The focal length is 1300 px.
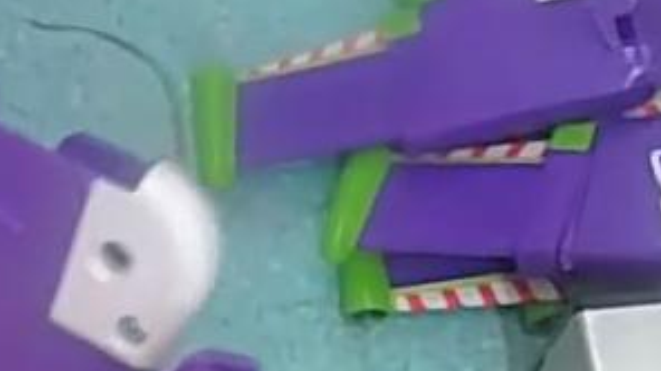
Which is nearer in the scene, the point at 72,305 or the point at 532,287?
the point at 72,305

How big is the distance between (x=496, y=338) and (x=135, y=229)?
168 millimetres

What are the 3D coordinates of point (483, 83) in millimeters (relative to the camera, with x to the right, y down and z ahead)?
(40, -26, 341)

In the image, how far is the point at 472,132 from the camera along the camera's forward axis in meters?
0.335

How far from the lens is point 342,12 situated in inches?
14.45

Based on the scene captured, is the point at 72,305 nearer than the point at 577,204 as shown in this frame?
Yes

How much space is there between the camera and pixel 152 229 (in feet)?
0.595

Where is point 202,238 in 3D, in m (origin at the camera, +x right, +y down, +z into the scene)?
(-0.018, 0.007, 0.182)

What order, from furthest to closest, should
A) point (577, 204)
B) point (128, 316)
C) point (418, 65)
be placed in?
point (418, 65)
point (577, 204)
point (128, 316)

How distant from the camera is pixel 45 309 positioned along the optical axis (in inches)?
7.52

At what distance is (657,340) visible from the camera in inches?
10.38

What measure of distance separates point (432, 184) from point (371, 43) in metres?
0.046

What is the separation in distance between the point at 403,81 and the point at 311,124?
0.027 metres

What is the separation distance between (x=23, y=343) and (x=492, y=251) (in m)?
0.144

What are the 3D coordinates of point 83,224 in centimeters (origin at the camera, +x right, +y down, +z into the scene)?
(-3.5, 0.6, 18.2)

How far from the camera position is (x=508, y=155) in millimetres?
331

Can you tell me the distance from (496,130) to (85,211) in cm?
17.2

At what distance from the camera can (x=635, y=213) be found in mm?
308

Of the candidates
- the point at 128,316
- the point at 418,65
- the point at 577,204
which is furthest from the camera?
the point at 418,65

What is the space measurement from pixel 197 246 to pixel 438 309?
15.9cm

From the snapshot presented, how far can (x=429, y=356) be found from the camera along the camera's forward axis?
33.3 centimetres

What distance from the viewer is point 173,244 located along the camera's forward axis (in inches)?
7.17
